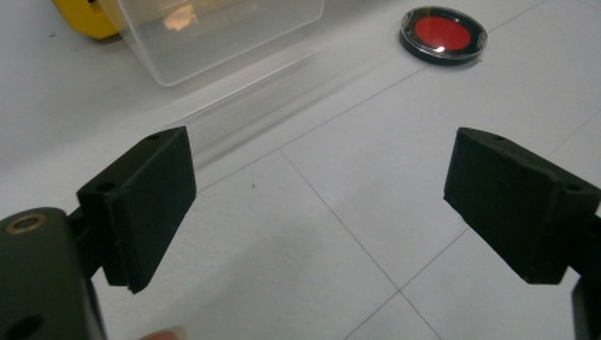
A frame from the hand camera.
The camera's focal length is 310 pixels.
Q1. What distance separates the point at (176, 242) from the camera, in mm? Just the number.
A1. 141

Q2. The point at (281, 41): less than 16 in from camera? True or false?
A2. true

